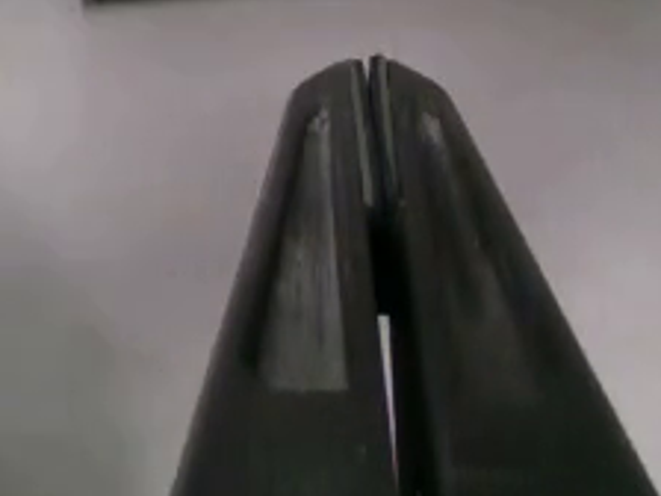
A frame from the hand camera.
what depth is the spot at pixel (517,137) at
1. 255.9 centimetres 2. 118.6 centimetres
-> 2. 118.6 centimetres
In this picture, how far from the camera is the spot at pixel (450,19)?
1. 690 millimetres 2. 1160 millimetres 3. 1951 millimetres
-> 2. 1160 millimetres
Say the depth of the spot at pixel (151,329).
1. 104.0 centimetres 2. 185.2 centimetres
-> 1. 104.0 centimetres
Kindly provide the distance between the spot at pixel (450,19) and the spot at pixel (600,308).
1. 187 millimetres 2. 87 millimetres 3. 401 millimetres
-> 3. 401 millimetres
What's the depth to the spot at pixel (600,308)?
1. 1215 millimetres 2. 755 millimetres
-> 1. 1215 millimetres
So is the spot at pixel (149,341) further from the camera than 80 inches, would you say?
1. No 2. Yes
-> 1. No
